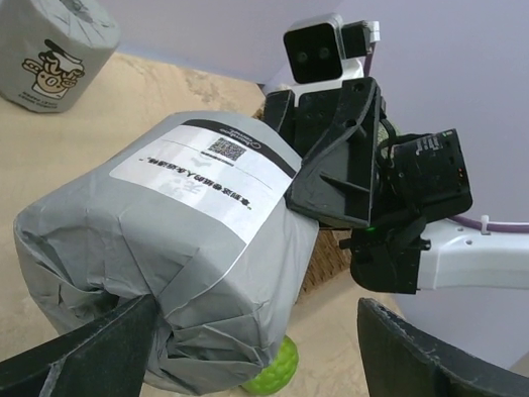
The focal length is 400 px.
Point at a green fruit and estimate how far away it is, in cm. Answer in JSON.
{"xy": [278, 374], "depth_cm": 42.3}
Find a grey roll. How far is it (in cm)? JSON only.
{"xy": [46, 44], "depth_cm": 39.0}
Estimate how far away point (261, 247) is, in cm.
16.0
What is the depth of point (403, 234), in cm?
35.5
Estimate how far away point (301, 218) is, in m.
0.212
